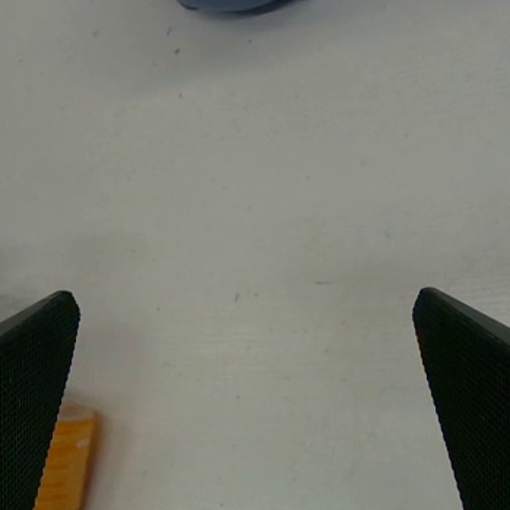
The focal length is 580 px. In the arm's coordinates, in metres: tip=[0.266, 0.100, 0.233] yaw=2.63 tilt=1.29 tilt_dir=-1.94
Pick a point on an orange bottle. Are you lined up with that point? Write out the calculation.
Orange bottle: at (59, 501)
Going straight down, the gripper lands at: (417, 380)
Offset right in the image ≈ -0.228 m
Offset up in the image ≈ -0.070 m
Image right, in the arm's axes = (cos(yaw), sin(yaw)) = (cos(2.63), sin(2.63)) = (-0.872, 0.490)
Image up, in the arm's axes = (-sin(yaw), cos(yaw)) = (-0.490, -0.872)
Move = offset right × image right + offset up × image up = -0.228 × (-0.872, 0.490) + (-0.070) × (-0.490, -0.872) = (0.233, -0.051) m
Goal = tip + move = (0.266, 0.100) + (0.233, -0.051) = (0.499, 0.049) m
Distance to move = √(0.233² + (-0.051)²) = 0.239 m
Lined up (within 0.02 m)? 0.239 ≥ 0.02, so no
